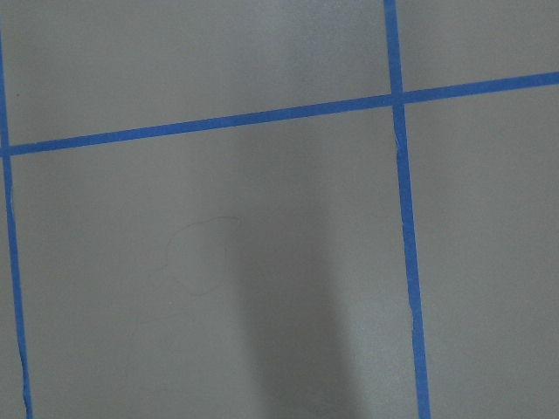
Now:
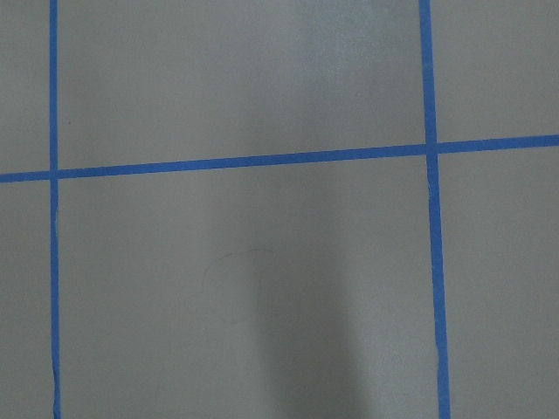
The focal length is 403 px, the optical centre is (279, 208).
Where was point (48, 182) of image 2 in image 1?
[1, 159]
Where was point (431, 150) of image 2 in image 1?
[396, 100]
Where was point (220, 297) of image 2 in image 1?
[186, 268]
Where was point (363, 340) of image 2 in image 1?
[335, 304]
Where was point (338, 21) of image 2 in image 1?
out of view
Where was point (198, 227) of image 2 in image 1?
[159, 197]
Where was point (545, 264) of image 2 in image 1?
[520, 214]
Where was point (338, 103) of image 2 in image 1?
[298, 56]
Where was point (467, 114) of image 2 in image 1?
[434, 60]
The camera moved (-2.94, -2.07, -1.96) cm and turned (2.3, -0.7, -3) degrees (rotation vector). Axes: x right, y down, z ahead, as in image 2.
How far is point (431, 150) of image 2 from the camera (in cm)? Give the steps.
Match in image 1: (396, 100)
Lens distortion: small
With the camera's turn undone = (396, 100) rotated by (-2.3, 0.7, 3) degrees = (405, 123)
Shift in y = 123 - 150 = -27 px
Pixels from centre = 123 - 208 = -85 px
Depth = (focal length * move down - pixels from centre * move ahead) / shift = (403 * (-2.07) - (-85) * (-1.96)) / (-27) = (-834.21 - 166.6) / (-27) = -1000.81 / (-27) = 37.1 cm
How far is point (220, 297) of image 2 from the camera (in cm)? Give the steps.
Match in image 1: (186, 268)
Lens distortion: small
With the camera's turn undone = (186, 268) rotated by (-2.3, 0.7, 3) degrees = (187, 280)
Shift in x = 187 - 220 = -33 px
Pixels from centre = 187 - 279 = -92 px
Depth = (focal length * move right - pixels from centre * move ahead) / shift = (403 * (-2.94) - (-92) * (-1.96)) / (-33) = (-1184.82 - 180.32) / (-33) = -1365.14 / (-33) = 41.4 cm
